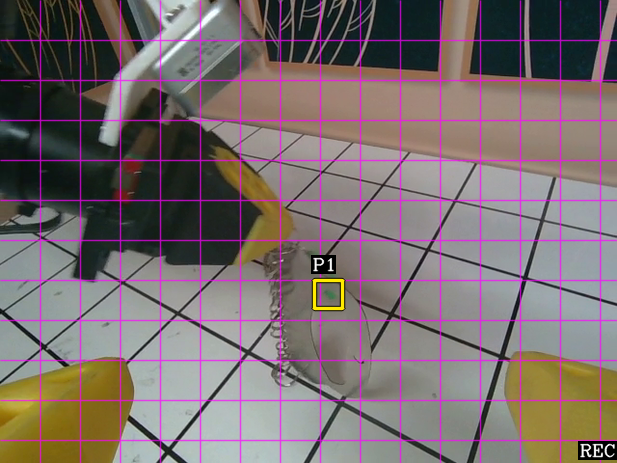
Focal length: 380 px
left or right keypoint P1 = right
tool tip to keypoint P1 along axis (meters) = 0.134
